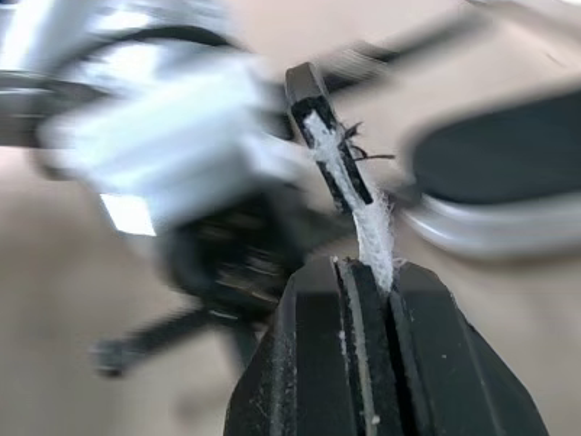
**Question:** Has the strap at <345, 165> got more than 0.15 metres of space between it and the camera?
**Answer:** Nope.

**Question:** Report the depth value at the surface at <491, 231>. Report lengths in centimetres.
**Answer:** 22.4 centimetres.

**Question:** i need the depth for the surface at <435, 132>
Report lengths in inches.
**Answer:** 10.3 inches.

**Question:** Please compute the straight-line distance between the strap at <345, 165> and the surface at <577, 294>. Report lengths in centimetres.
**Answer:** 17.7 centimetres.

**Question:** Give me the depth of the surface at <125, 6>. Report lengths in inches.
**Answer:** 8.5 inches.

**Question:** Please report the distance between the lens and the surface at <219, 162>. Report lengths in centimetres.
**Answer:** 13.2 centimetres.

